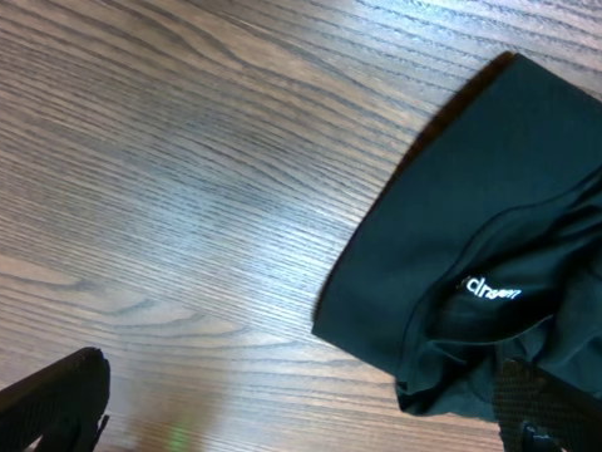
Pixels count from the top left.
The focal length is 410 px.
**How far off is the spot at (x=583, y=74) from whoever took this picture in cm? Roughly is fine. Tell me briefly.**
Depth: 18 cm.

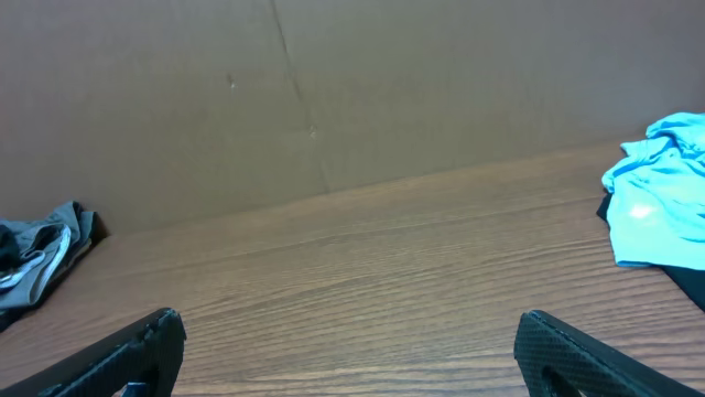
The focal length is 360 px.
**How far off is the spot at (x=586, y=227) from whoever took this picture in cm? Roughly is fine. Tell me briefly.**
Depth: 40 cm.

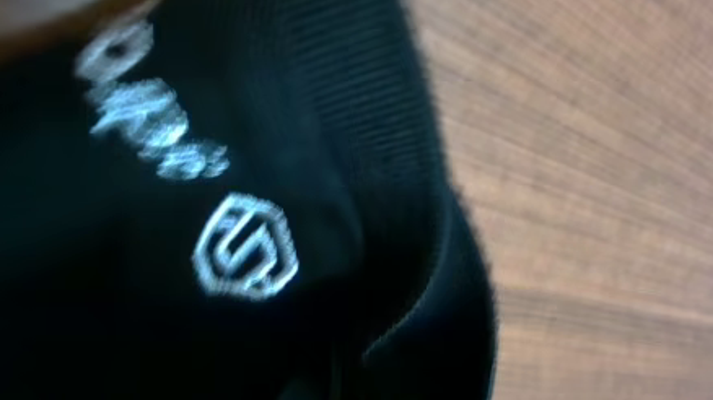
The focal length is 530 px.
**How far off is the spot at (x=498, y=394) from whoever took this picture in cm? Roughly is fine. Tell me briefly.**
Depth: 15 cm.

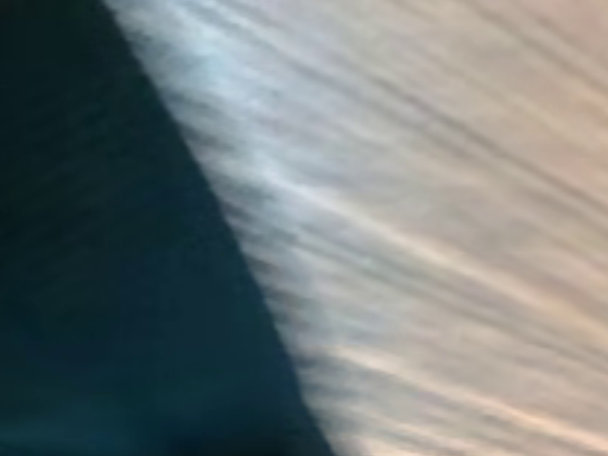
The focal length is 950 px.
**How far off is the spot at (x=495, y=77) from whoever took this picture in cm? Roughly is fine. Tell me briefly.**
Depth: 11 cm.

